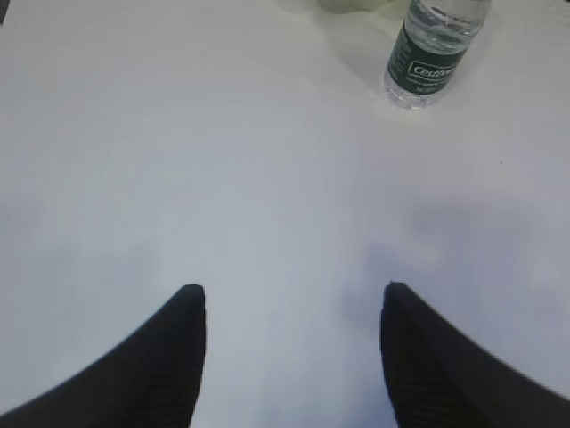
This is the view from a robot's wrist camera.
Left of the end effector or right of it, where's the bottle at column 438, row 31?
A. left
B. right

B

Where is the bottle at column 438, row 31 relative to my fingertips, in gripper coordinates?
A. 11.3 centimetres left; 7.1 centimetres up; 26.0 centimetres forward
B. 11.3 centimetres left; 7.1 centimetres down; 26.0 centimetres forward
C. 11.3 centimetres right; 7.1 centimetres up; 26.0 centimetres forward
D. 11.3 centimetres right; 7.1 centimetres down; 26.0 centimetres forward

C

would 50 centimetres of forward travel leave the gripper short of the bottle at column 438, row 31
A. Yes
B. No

B

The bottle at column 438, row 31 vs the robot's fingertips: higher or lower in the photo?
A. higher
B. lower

A

